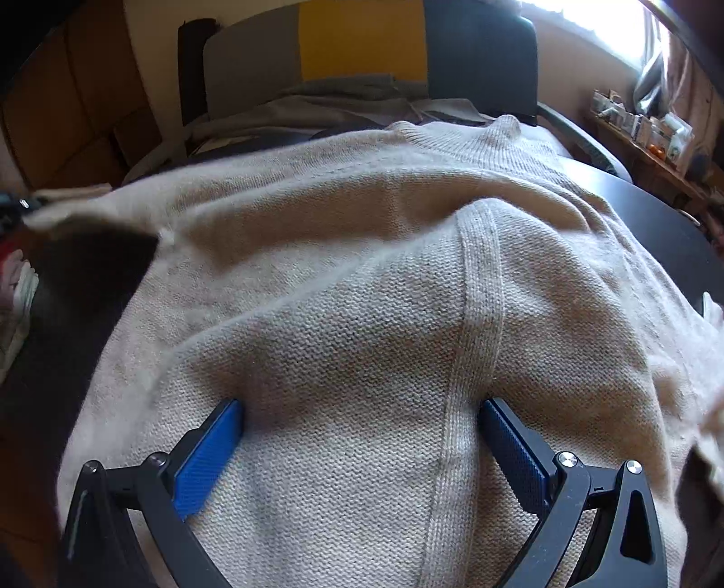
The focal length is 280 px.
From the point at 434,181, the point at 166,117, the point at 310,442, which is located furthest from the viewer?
the point at 166,117

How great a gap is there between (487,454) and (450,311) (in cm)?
6.2

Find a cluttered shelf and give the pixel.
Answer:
(647,131)

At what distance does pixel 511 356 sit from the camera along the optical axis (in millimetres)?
107

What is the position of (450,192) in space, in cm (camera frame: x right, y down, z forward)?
(5.8, -7.9, 15.8)

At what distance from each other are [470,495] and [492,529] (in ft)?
0.06

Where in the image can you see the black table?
(669, 226)

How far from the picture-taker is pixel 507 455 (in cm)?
8.2

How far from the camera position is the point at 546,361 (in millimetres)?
104

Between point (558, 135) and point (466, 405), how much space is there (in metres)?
0.83

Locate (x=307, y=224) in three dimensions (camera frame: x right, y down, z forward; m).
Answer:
(-0.031, -0.056, 0.160)

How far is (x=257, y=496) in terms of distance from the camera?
87 millimetres

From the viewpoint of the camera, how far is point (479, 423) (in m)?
0.10

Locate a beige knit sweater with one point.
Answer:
(362, 294)

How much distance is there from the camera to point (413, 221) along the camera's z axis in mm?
158

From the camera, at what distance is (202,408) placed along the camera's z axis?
0.10 meters

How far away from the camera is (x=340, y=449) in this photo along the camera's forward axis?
0.314ft

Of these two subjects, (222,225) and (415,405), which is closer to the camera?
(415,405)

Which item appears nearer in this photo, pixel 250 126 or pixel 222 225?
pixel 222 225

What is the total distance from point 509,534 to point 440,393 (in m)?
0.07
